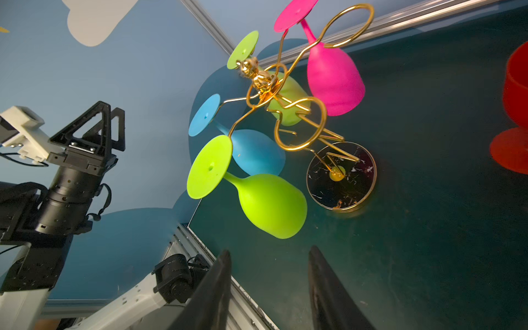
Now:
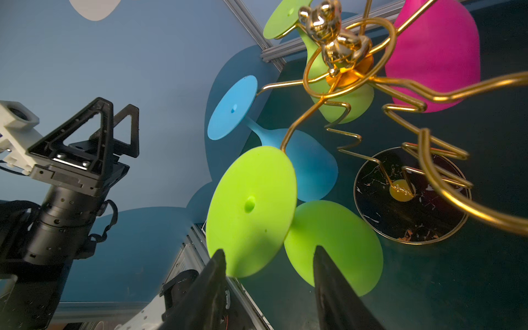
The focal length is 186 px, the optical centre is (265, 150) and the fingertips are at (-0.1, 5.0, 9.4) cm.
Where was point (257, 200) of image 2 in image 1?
[214, 163]
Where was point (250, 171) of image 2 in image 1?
[211, 150]
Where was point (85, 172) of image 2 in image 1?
[93, 154]
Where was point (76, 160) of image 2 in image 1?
[85, 147]
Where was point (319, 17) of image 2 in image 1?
[244, 66]
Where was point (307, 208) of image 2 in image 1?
[252, 176]
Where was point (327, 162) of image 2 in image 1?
[276, 152]
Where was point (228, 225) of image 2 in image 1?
[199, 180]
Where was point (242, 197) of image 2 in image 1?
[207, 164]
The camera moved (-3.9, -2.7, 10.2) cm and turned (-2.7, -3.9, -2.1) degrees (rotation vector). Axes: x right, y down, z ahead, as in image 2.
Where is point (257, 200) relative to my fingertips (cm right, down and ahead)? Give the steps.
In image 1: (214, 163)
Lens distortion: small
Without the rotation = (214, 163) rotated by (2.7, 3.9, 2.1) degrees = (227, 152)
Disparity in y = 152 - 200 = -48 px
Pixels from centre = 152 - 150 = 2 px
Depth = (focal length · move down - pixels from centre · move ahead) / disparity = (186 · (-2.7) - 2 · 10.2) / (-48) = (-502.2 - 20.4) / (-48) = -522.6 / (-48) = 10.9 cm
Right of the camera ≈ -0.5 cm
Down from the camera ≈ 2.7 cm
From the fingertips = (right, down, depth) - fingertips = (-0.5, 2.7, 10.9) - (-0.1, 5.0, 9.4) = (-0.4, -2.3, 1.5) cm
Between the fingers? no
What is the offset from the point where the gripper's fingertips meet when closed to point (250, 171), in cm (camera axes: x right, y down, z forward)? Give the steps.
In image 1: (211, 150)
Lens distortion: small
Without the rotation = (211, 150) rotated by (2.7, 3.9, 2.1) degrees = (225, 140)
Disparity in y = 140 - 171 = -31 px
Pixels from centre = 140 - 150 = -10 px
Depth = (focal length · move down - pixels from centre · move ahead) / disparity = (186 · (-2.7) - (-10) · 10.2) / (-31) = (-502.2 - (-102)) / (-31) = -400.2 / (-31) = 12.9 cm
Right of the camera = (x - centre x) · depth / focal length = (250 - 265) · 12.9 / 186 = -1.0 cm
Down from the camera = (y - centre y) · depth / focal length = (171 - 150) · 12.9 / 186 = 1.5 cm
From the fingertips = (right, down, depth) - fingertips = (-1.0, 1.5, 12.9) - (-0.1, 5.0, 9.4) = (-0.9, -3.5, 3.5) cm
Between the fingers? no
